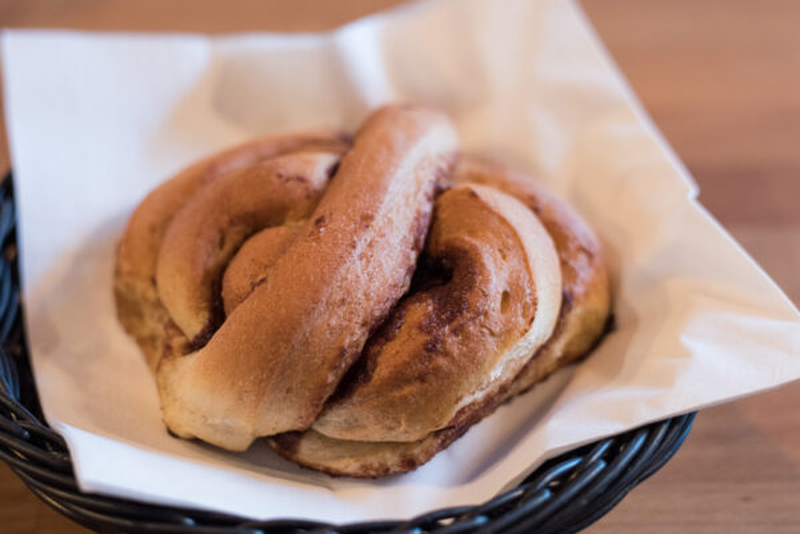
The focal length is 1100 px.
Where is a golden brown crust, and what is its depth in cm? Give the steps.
Location: (343, 294)
Edge pixels: (119, 306), (607, 282)
Size in the image = sqrt((607 - 119)**2 + (306 - 282)**2) = 489 px
Physical size ~ 12.0 cm
Distance from the camera = focal length * physical size / size in the image = 1100 * 12.0 / 489 = 27.0 cm
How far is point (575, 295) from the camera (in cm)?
29.0
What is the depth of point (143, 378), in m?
0.301
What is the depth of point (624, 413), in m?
0.264
